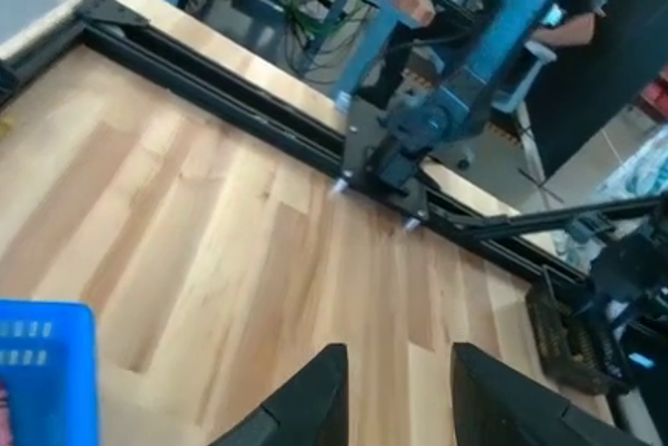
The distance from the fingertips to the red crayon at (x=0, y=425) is 0.27m.
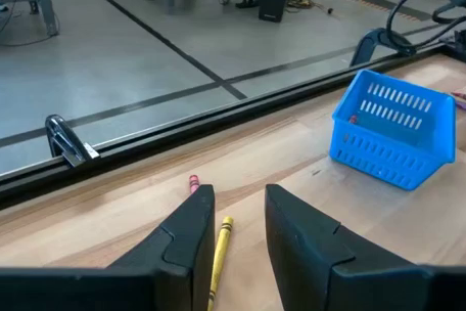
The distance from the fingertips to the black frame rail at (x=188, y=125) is 0.27m.
